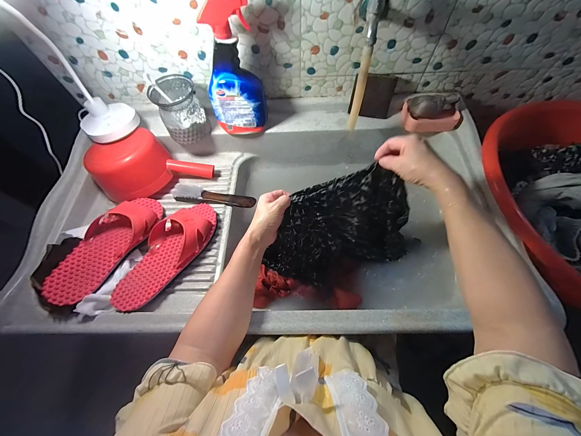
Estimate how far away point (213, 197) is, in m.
0.593
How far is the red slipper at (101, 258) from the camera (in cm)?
50.8
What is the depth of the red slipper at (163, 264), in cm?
50.9
